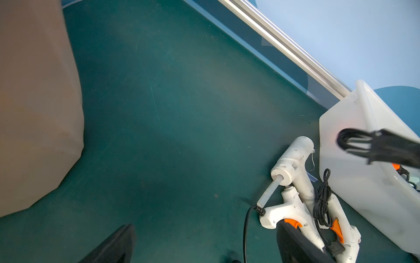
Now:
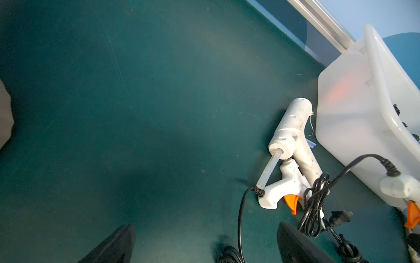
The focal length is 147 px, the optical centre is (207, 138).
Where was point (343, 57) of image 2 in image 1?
[340, 104]
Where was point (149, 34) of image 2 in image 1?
[180, 83]
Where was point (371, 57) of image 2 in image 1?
[363, 107]
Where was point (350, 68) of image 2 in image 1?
[346, 114]
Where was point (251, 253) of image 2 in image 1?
out of view
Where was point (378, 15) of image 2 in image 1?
[369, 71]
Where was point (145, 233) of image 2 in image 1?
[165, 246]
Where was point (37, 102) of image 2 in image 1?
[100, 131]
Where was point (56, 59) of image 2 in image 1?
[115, 101]
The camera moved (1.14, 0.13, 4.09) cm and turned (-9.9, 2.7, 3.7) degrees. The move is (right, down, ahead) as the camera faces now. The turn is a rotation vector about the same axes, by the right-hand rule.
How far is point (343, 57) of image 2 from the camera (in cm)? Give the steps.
In image 1: (340, 104)
Lens distortion: small, but non-square pixels can throw off triangulation
Depth by eye: about 33.7 cm
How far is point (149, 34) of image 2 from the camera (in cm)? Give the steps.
In image 1: (180, 83)
Lens distortion: small, but non-square pixels can throw off triangulation
Depth by eye: about 21.1 cm
